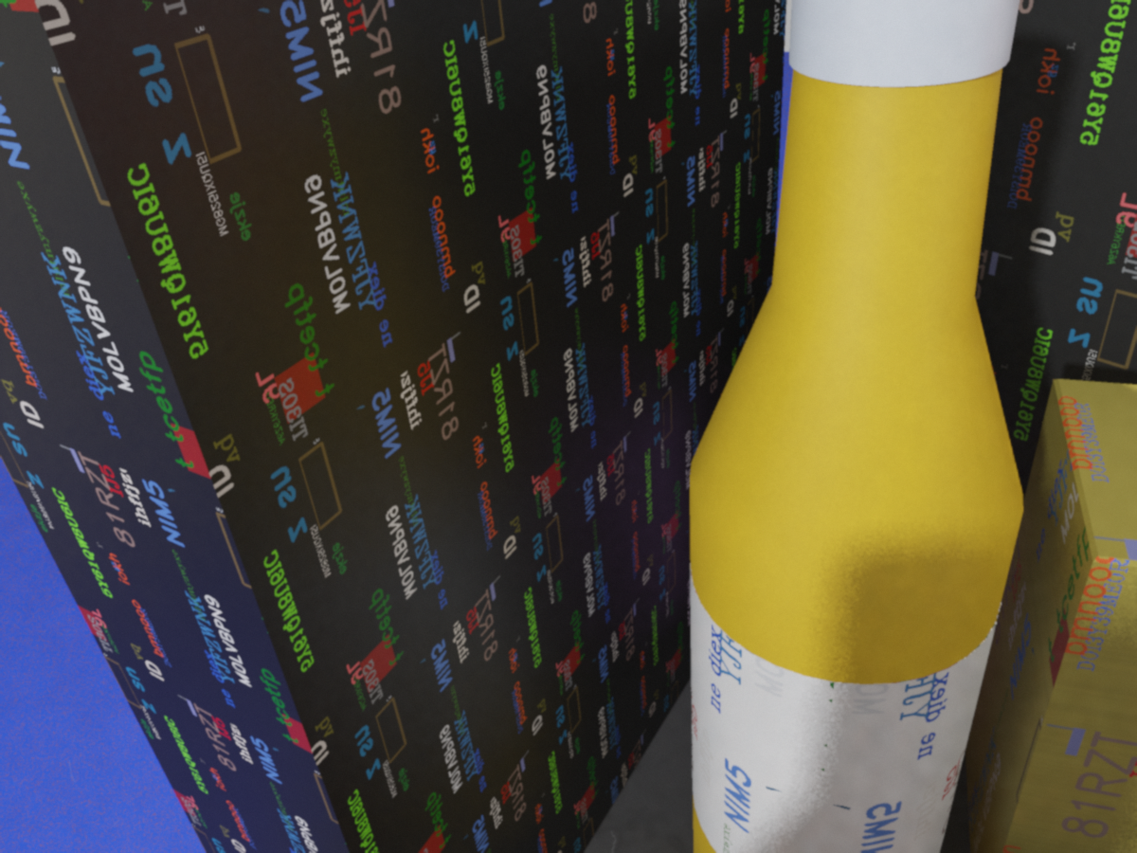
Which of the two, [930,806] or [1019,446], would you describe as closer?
[930,806]

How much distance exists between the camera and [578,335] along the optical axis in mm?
194

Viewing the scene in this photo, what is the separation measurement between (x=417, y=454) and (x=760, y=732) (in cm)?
8.8

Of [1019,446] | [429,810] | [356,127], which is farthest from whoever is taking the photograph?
[1019,446]

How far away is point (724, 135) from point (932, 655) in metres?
0.133

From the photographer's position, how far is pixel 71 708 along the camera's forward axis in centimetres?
153.6

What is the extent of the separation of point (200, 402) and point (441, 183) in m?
0.052

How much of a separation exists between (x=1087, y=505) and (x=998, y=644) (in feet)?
0.277

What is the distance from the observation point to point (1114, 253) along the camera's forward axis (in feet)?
0.758

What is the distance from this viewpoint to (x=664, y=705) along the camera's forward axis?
0.982 feet

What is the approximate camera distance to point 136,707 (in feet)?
0.614

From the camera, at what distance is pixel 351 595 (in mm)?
150

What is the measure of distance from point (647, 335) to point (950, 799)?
12.2cm

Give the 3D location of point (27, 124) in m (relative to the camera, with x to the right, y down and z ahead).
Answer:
(-0.057, -0.032, 0.100)

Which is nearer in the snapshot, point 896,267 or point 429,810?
point 896,267

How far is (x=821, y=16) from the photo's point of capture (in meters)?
0.126

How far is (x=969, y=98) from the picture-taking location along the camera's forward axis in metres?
0.127

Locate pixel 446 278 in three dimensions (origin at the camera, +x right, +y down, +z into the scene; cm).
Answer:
(-1.9, -2.4, 15.2)

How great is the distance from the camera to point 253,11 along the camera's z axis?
0.357 ft

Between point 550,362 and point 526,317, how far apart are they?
0.048ft

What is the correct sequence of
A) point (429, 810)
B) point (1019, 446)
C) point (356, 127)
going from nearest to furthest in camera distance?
point (356, 127) → point (429, 810) → point (1019, 446)

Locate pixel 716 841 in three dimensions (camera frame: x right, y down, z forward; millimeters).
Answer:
(35, 96, 221)
